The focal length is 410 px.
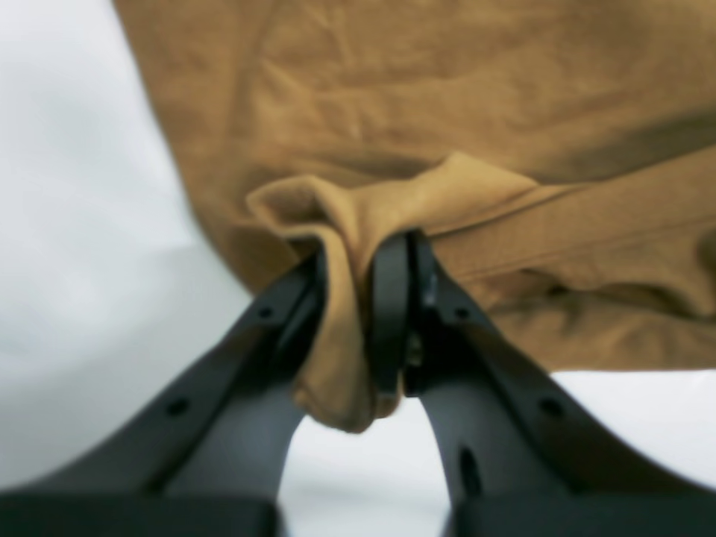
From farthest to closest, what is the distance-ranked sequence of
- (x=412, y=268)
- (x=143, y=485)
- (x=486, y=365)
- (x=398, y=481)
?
(x=398, y=481) > (x=412, y=268) > (x=486, y=365) > (x=143, y=485)

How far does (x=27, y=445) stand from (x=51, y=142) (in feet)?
0.427

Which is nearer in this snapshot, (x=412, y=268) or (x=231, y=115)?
(x=412, y=268)

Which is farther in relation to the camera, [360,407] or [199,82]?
[199,82]

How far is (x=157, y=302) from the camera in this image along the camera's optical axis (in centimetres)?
16.1

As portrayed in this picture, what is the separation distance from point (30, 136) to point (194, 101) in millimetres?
77

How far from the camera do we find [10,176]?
17.4 centimetres

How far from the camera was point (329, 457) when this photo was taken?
0.150 meters

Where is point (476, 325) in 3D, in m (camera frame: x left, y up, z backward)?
(-0.024, -0.012, -0.082)

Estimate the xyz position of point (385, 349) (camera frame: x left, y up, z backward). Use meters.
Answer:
(-0.006, -0.019, -0.093)

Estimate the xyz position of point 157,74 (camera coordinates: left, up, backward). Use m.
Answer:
(0.077, 0.075, -0.158)

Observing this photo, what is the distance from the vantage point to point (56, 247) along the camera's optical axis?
170 mm

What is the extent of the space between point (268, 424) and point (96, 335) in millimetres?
124

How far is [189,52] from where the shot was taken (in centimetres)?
15.7

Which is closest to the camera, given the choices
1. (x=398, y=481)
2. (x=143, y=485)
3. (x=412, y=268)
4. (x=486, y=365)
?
(x=143, y=485)

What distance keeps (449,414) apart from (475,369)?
0.018m

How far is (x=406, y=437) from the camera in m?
0.143

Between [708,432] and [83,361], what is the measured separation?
239 mm

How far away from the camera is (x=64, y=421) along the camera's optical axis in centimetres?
17.3

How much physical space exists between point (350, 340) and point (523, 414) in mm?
44

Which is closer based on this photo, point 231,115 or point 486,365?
point 486,365

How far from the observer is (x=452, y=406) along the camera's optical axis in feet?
0.274

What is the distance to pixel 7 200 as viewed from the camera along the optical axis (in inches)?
6.87
